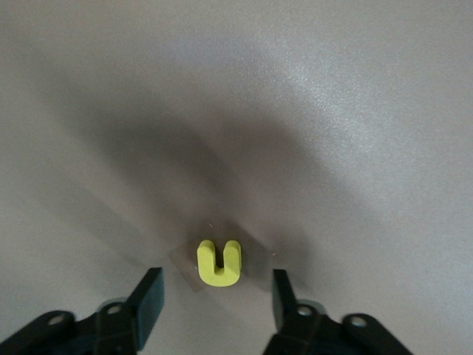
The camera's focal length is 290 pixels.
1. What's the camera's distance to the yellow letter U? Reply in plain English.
The estimated depth of the yellow letter U from the camera is 6.1 inches.
